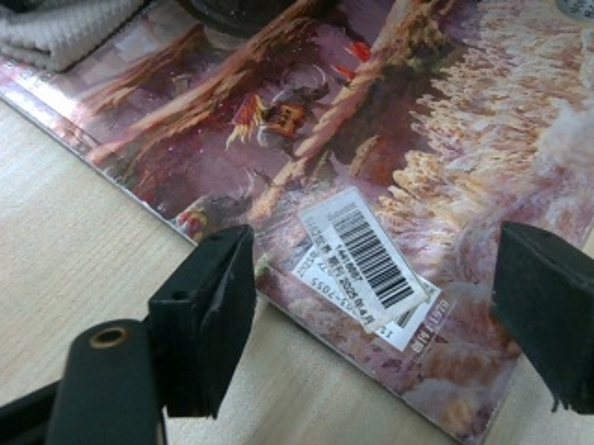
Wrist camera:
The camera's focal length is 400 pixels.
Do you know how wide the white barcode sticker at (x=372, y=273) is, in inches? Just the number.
0.7
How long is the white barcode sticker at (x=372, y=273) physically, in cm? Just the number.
3.9
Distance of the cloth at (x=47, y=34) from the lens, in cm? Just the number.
14.9
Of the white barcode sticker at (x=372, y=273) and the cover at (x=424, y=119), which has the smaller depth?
white barcode sticker
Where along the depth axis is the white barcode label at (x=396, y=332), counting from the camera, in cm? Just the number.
10.4
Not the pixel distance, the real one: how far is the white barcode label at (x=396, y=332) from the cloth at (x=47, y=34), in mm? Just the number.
164
